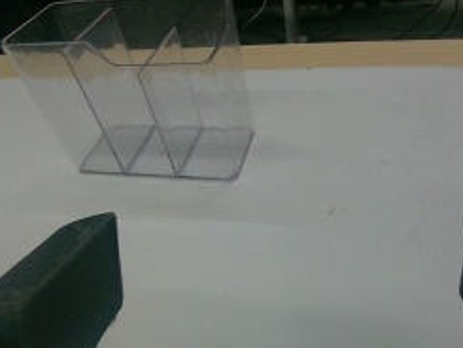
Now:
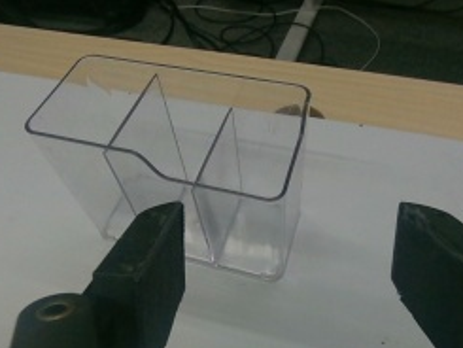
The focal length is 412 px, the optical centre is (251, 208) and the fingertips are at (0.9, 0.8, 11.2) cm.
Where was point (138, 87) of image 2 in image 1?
[96, 15]
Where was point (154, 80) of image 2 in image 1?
[109, 10]
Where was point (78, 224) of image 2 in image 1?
[59, 166]
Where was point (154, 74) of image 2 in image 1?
[109, 5]
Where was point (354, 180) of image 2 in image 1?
[304, 105]
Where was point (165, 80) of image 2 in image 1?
[119, 11]
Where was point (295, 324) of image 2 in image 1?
[250, 209]
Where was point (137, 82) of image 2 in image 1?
[96, 16]
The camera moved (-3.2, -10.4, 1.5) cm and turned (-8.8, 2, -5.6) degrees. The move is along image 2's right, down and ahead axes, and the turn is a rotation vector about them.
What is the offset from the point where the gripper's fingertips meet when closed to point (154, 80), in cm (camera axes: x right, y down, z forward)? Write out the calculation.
Match in image 1: (109, 10)
Lens distortion: small
With the camera's turn undone = (109, 10) rotated by (8.8, -2, 5.6) degrees = (104, -94)
Shift in y = -94 - 80 = -174 px
Pixels from centre = -94 - 208 = -302 px
Depth = (focal length * move down - pixels from centre * move ahead) / shift = (412 * (-10.4) - (-302) * 1.5) / (-174) = (-4284.8 - (-453)) / (-174) = -3831.8 / (-174) = 22.0 cm
Right of the camera = (x - centre x) * depth / focal length = (154 - 251) * 22.0 / 412 = -5.2 cm
Down from the camera = (y - centre y) * depth / focal length = (80 - 208) * 22.0 / 412 = -6.8 cm
Offset = (right, down, depth) - fingertips = (-5.2, -6.8, 22.0) - (0.9, 0.8, 11.2) = (-6.1, -7.6, 10.8) cm
Between the fingers? no
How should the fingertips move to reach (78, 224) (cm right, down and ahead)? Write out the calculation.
Match in image 1: (59, 166)
Lens distortion: small
With the camera's turn undone = (59, 166) rotated by (8.8, -2, 5.6) degrees = (43, 79)
Shift in y = 79 - 224 = -145 px
Pixels from centre = 79 - 208 = -129 px
Depth = (focal length * move down - pixels from centre * move ahead) / shift = (412 * (-10.4) - (-129) * 1.5) / (-145) = (-4284.8 - (-193.5)) / (-145) = -4091.3 / (-145) = 28.2 cm
Right of the camera = (x - centre x) * depth / focal length = (78 - 251) * 28.2 / 412 = -11.8 cm
Down from the camera = (y - centre y) * depth / focal length = (224 - 208) * 28.2 / 412 = 1.1 cm
Offset = (right, down, depth) - fingertips = (-11.8, 1.1, 28.2) - (0.9, 0.8, 11.2) = (-12.7, 0.3, 17.0) cm
Between the fingers? no
